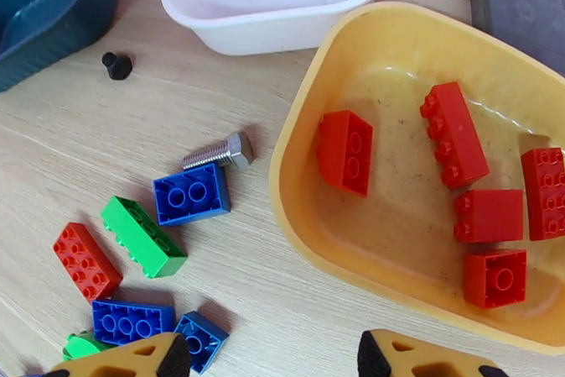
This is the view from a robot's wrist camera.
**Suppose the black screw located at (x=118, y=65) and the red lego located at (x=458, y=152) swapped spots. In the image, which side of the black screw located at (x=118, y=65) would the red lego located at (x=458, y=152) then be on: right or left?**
left

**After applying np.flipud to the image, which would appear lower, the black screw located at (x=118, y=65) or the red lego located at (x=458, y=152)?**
the black screw

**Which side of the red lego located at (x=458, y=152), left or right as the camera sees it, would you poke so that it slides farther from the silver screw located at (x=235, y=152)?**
left

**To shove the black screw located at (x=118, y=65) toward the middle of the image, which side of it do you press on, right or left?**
left

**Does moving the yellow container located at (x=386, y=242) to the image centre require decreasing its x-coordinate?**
yes

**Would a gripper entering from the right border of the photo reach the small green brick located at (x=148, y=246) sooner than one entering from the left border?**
no

